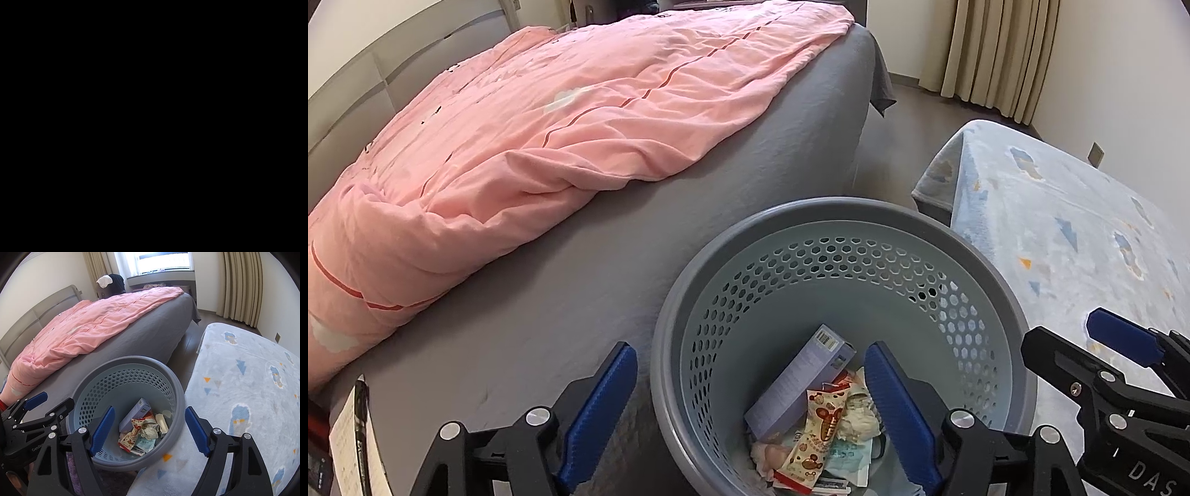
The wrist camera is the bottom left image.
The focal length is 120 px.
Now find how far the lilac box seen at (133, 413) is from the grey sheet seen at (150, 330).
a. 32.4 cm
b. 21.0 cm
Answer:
a
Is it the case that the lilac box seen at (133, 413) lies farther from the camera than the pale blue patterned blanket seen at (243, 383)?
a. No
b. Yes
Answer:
b
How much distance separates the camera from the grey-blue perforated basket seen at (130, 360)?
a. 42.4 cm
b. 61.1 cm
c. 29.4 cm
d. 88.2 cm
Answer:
c
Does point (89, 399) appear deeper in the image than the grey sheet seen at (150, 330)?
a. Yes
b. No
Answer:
b
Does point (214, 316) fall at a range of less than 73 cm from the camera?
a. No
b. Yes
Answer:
a
